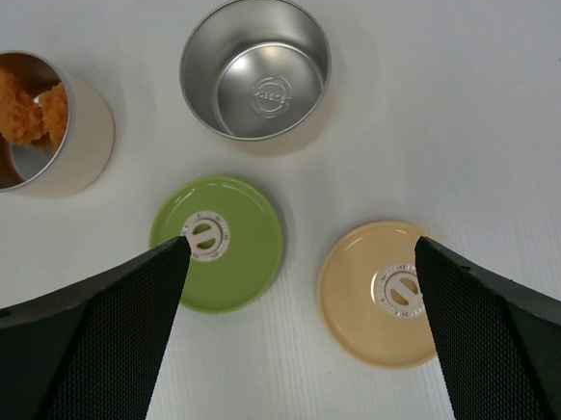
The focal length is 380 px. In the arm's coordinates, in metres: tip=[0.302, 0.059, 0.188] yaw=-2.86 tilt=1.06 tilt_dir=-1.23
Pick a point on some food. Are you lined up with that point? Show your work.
Food: at (29, 121)
Going straight down, the gripper lands at: (324, 253)
Error right in the picture ≈ -0.256 m
Error up in the picture ≈ 0.113 m
Picture right, in the arm's axes = (cos(yaw), sin(yaw)) = (cos(-2.86), sin(-2.86)) = (-0.961, -0.278)
Picture up, in the arm's axes = (-sin(yaw), cos(yaw)) = (0.278, -0.961)
Move = error right × picture right + error up × picture up = -0.256 × (-0.961, -0.278) + 0.113 × (0.278, -0.961) = (0.277, -0.037) m
New position = tip + move = (0.302, 0.059) + (0.277, -0.037) = (0.579, 0.022) m
Distance to move = √(0.277² + (-0.037)²) = 0.279 m
Lined up (within 0.02 m)? 0.279 ≥ 0.02, so no
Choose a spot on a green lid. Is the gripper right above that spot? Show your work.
Green lid: at (229, 224)
Going straight down, the gripper lands at: (324, 253)
Error right in the picture ≈ -0.079 m
Error up in the picture ≈ 0.024 m
Picture right, in the arm's axes = (cos(yaw), sin(yaw)) = (cos(-2.86), sin(-2.86)) = (-0.961, -0.278)
Picture up, in the arm's axes = (-sin(yaw), cos(yaw)) = (0.278, -0.961)
Move = error right × picture right + error up × picture up = -0.079 × (-0.961, -0.278) + 0.024 × (0.278, -0.961) = (0.083, -0.001) m
New position = tip + move = (0.302, 0.059) + (0.083, -0.001) = (0.385, 0.058) m
Distance to move = √(0.083² + (-0.001)²) = 0.083 m
Lined up (within 0.02 m)? 0.083 ≥ 0.02, so no
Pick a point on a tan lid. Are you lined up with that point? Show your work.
Tan lid: at (371, 306)
Going straight down, the gripper lands at: (324, 253)
Error right in the picture ≈ 0.037 m
Error up in the picture ≈ -0.042 m
Picture right, in the arm's axes = (cos(yaw), sin(yaw)) = (cos(-2.86), sin(-2.86)) = (-0.961, -0.278)
Picture up, in the arm's axes = (-sin(yaw), cos(yaw)) = (0.278, -0.961)
Move = error right × picture right + error up × picture up = 0.037 × (-0.961, -0.278) + (-0.042) × (0.278, -0.961) = (-0.047, 0.030) m
New position = tip + move = (0.302, 0.059) + (-0.047, 0.030) = (0.255, 0.089) m
Distance to move = √((-0.047)² + 0.030²) = 0.056 m
Lined up (within 0.02 m)? 0.056 ≥ 0.02, so no
